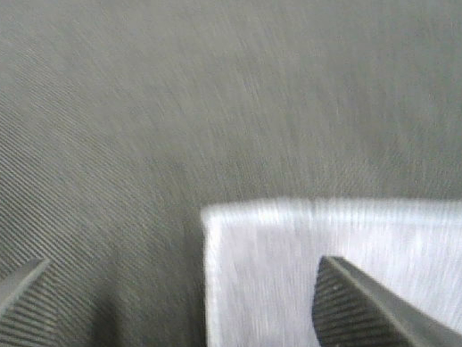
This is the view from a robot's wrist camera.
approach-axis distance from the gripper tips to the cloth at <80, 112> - 16 cm
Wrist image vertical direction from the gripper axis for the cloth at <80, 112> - up
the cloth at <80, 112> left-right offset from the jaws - 6 cm to the left
